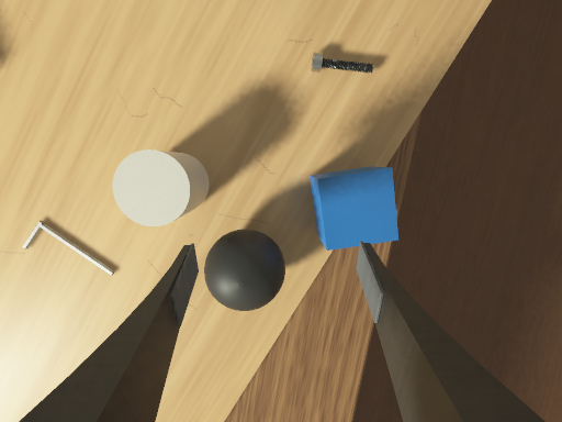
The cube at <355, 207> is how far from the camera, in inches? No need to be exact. Roughly 6in from the viewpoint.
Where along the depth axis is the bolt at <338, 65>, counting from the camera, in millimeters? It's 166mm away.
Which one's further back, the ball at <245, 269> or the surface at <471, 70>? The surface at <471, 70> is farther.
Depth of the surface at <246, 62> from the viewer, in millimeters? Its depth is about 171mm.
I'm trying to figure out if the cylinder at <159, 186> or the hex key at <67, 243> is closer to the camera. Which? The nearer one is the cylinder.
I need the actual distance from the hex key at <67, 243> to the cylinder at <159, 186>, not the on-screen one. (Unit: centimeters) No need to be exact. Straight line: 9cm.
